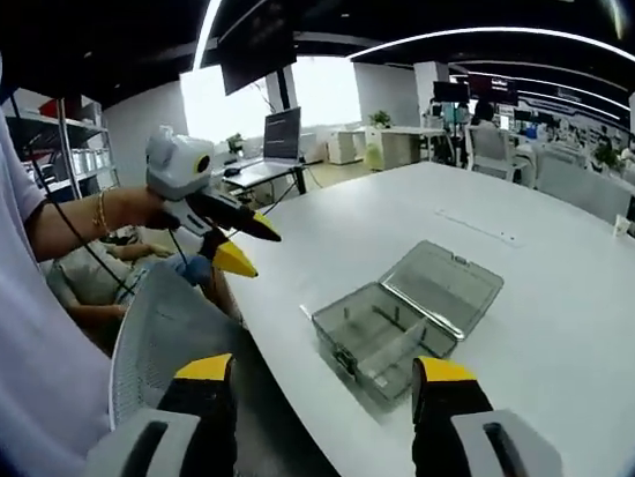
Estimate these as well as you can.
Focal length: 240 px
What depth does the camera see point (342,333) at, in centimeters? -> around 33.9 cm
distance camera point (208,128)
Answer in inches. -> around 148.2 in
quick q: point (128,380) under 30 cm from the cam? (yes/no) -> yes
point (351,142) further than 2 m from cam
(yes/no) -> yes
